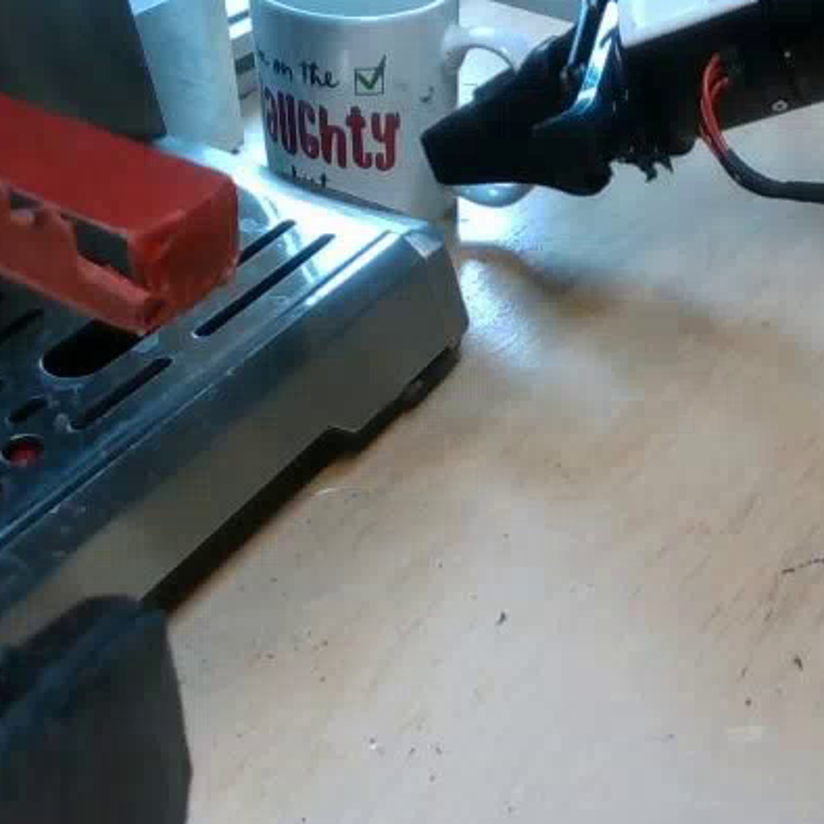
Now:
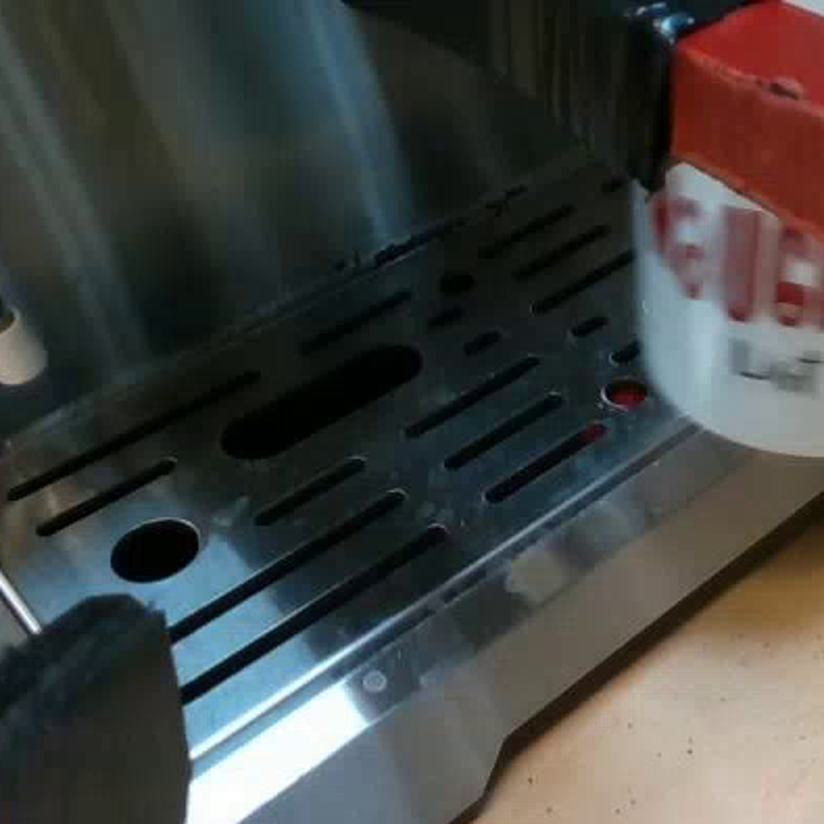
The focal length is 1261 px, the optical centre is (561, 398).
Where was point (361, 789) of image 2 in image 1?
out of view
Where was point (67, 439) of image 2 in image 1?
out of view
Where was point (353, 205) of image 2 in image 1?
out of view
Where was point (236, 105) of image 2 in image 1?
out of view
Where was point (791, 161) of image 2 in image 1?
out of view
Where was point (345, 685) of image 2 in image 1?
out of view
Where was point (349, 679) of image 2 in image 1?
out of view
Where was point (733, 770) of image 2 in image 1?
hidden
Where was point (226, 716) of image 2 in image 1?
out of view
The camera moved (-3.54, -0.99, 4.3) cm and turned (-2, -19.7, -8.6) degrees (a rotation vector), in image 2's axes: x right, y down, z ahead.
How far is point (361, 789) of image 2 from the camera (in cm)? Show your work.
In image 1: out of view, so can't triangulate
Depth by eye: about 25.4 cm
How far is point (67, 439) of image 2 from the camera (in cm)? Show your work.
In image 1: out of view, so can't triangulate
Depth by eye: about 31.1 cm
